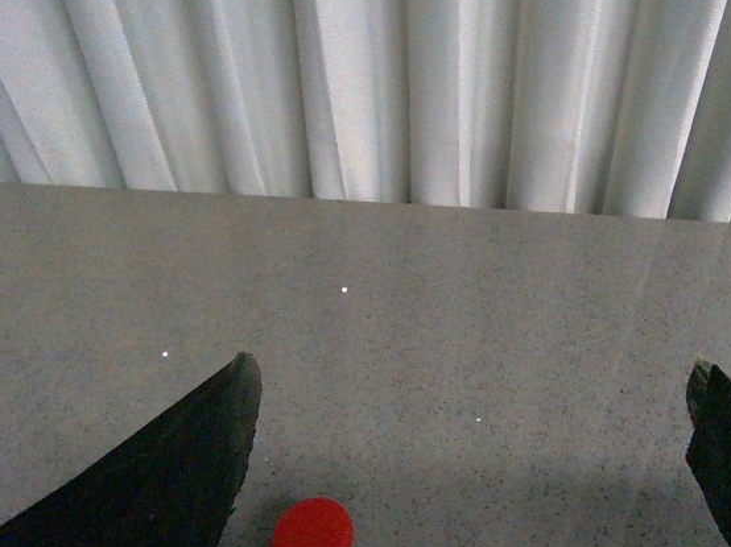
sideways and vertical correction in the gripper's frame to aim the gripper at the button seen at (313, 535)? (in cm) left: 6.0 cm; down: 16.8 cm
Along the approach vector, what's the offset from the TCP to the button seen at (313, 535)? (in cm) 7.4 cm
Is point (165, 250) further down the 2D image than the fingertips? no
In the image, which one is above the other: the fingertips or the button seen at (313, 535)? the fingertips
